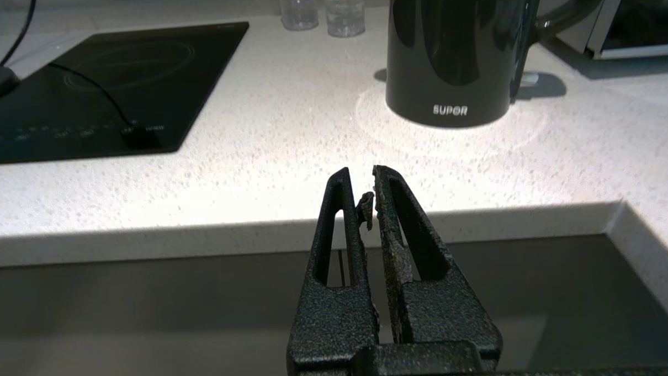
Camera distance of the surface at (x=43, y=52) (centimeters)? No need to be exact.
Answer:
around 61cm
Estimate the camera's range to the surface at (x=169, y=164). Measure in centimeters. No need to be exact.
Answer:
around 34cm
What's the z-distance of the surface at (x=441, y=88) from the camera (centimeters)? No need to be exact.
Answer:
around 33cm
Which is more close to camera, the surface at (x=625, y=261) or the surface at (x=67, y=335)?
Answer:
the surface at (x=625, y=261)
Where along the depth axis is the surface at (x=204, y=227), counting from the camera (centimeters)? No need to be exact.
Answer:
around 28cm
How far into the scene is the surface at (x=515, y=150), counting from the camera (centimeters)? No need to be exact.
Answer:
around 32cm
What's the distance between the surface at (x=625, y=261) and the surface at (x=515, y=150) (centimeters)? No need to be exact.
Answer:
around 13cm
